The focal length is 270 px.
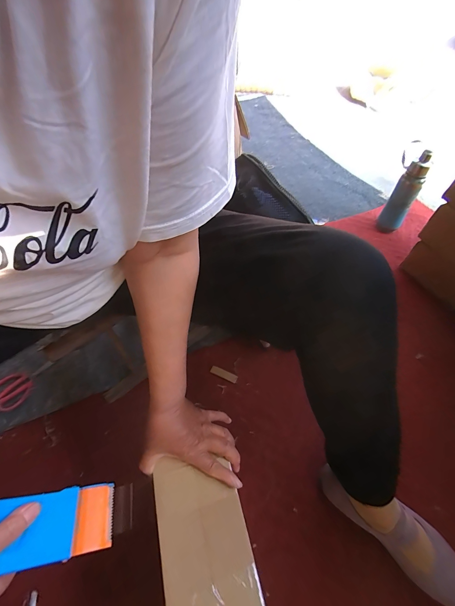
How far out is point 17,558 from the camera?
24.5cm

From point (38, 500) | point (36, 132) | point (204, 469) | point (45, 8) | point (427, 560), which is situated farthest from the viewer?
point (427, 560)

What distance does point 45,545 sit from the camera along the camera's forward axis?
26.0 cm

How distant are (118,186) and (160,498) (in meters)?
0.359

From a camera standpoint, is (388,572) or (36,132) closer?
(36,132)

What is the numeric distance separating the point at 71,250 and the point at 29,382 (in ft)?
1.916

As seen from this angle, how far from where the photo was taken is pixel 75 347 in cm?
40.9

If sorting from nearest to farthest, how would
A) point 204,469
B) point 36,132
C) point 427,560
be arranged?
point 36,132, point 204,469, point 427,560

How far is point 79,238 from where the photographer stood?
0.626ft

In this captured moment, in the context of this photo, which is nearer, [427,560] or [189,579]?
[189,579]

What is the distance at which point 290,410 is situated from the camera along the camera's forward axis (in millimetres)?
571

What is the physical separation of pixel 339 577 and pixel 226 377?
1.226 feet

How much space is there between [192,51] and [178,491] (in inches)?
16.84

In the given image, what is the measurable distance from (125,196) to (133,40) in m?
0.085

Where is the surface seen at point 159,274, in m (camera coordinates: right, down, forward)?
(-0.074, -0.031, 0.290)

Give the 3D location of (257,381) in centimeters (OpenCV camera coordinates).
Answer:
(7.0, 18.0, 61.1)

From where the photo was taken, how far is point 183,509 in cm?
33.3

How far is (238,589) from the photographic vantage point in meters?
0.299

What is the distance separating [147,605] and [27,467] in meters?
0.348

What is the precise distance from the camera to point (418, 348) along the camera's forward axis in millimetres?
645

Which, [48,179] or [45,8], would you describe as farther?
[48,179]

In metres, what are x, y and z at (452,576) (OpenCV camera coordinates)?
(0.343, 0.419, 0.407)

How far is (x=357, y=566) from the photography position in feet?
1.384
